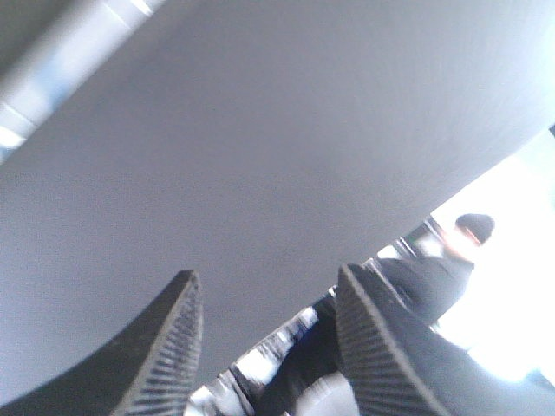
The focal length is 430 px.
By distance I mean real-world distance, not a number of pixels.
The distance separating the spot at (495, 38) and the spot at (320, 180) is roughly 167 millimeters.
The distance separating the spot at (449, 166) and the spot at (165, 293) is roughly 328 millimeters.
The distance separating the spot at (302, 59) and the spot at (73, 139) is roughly 165 millimeters.
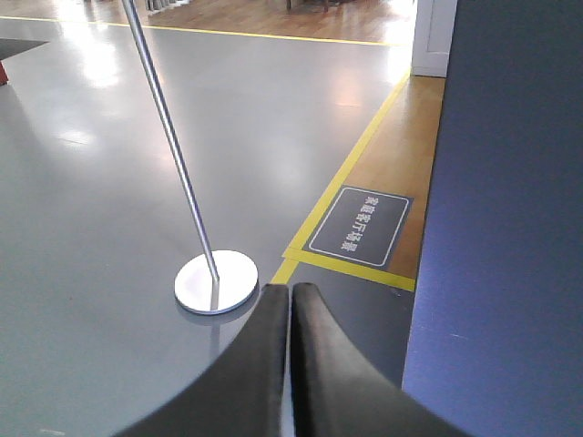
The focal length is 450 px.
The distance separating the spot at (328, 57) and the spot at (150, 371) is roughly 2677 millimeters.
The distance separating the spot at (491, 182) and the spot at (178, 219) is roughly 1520 millimeters.
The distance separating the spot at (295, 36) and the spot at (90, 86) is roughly 1704 millimeters.
